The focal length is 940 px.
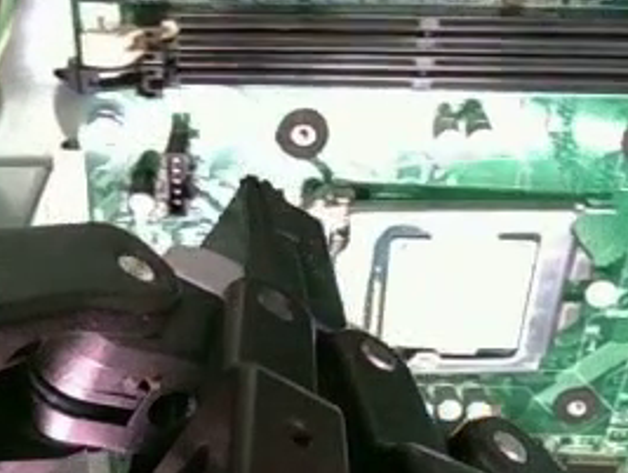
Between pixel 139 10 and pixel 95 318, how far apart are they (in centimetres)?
10.0

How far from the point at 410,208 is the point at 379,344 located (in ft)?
0.282

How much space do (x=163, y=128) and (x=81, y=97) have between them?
1.9cm

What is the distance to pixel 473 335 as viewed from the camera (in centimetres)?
23.3

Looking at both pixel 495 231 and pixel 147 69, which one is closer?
pixel 147 69

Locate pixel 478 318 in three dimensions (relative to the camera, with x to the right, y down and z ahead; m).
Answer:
(0.039, 0.020, 0.230)

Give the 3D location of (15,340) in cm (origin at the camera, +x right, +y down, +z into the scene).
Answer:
(-3.2, 1.1, 9.6)

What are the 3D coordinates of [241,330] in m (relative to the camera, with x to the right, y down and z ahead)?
(-0.009, 0.012, 0.113)

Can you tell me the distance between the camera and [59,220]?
223 mm

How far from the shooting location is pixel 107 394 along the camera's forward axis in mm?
112

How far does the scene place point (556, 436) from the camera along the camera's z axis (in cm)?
25.6

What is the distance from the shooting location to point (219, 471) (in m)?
0.086

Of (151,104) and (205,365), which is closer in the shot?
(205,365)

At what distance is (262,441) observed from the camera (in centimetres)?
8.9

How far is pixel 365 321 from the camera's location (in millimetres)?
230

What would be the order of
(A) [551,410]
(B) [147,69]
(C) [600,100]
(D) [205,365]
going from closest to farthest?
(D) [205,365], (B) [147,69], (C) [600,100], (A) [551,410]

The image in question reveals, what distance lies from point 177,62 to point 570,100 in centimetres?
8.4

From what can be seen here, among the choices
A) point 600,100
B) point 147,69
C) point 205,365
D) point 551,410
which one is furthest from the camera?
point 551,410

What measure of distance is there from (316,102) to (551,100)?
0.164 feet

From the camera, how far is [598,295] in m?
0.231

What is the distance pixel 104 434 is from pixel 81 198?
120 millimetres

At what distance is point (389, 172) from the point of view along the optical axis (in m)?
0.216

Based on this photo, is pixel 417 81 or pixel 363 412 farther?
pixel 417 81
